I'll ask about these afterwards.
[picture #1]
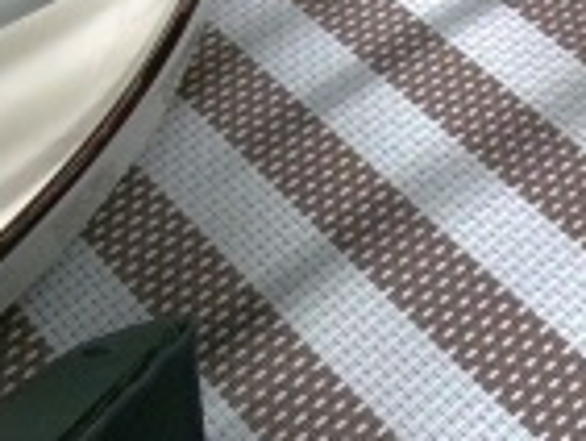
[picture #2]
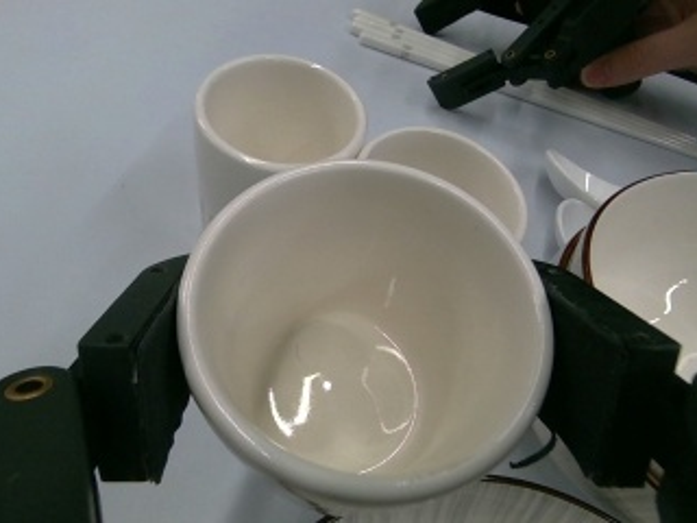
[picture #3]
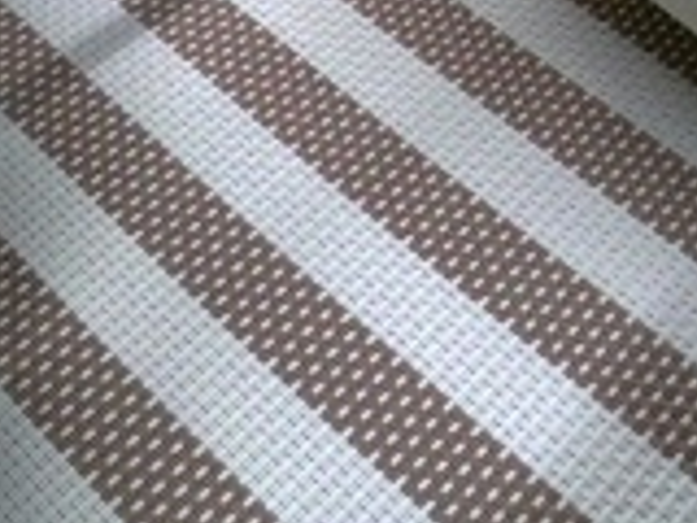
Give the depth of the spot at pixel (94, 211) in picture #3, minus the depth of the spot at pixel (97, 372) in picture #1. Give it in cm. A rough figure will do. 3
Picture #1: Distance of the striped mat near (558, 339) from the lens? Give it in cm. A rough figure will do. 10
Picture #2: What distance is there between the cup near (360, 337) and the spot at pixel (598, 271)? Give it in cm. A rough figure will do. 9
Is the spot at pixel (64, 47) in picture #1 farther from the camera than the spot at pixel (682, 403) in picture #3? Yep.
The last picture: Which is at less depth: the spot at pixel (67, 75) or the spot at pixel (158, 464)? spot at pixel (158, 464)
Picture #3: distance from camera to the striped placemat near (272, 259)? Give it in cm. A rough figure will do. 11
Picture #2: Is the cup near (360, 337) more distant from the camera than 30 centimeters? Nope.
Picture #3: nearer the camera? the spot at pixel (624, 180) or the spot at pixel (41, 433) spot at pixel (41, 433)
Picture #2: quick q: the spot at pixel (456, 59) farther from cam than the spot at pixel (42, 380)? Yep.
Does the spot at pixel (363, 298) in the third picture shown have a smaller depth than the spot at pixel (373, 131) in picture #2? Yep.
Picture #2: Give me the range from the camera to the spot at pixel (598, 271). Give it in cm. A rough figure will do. 16
